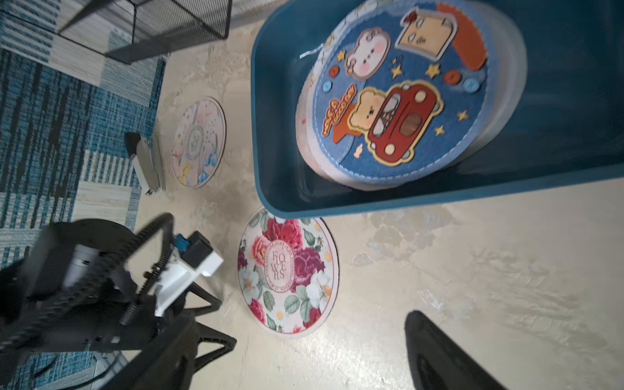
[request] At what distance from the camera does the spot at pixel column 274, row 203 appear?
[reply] Roughly 27.5 centimeters.
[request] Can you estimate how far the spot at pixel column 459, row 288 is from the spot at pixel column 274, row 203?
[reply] Roughly 20.7 centimeters.
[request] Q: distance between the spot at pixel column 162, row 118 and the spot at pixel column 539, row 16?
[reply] Roughly 67.4 centimeters.
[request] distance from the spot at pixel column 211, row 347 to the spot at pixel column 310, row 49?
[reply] Roughly 41.5 centimeters.
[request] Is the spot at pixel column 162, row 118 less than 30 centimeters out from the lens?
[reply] No.
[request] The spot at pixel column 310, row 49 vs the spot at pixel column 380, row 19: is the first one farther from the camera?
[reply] Yes.
